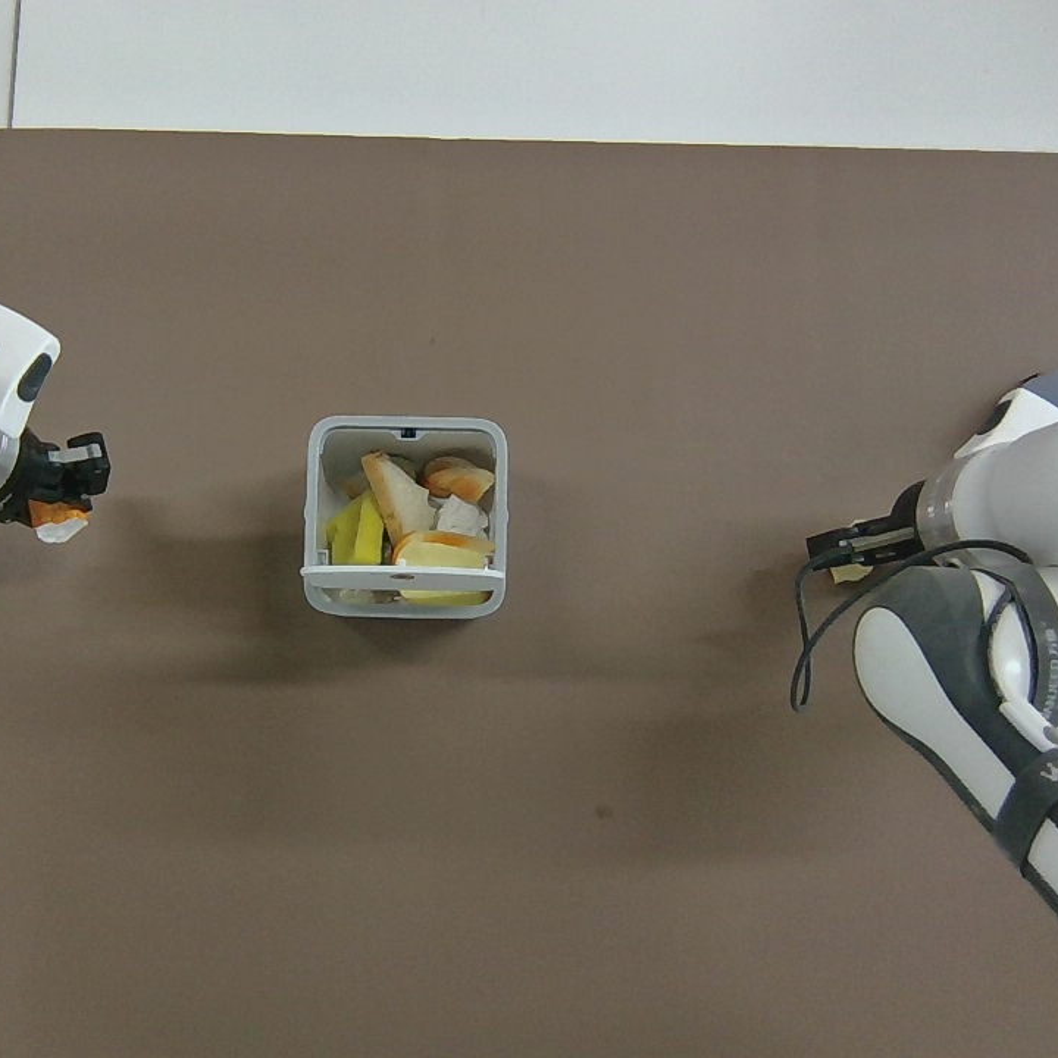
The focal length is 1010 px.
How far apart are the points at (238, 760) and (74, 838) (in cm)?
15.1
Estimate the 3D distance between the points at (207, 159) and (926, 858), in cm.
88.2
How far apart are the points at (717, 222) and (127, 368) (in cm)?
55.3
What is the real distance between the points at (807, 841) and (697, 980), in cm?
14.8
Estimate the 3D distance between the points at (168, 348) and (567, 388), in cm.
35.8
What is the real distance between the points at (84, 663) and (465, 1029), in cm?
43.9
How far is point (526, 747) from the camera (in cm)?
85.5
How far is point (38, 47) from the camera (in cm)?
93.6
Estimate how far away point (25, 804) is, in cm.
84.3
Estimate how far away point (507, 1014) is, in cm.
82.6
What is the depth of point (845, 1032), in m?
0.825
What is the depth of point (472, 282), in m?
0.915
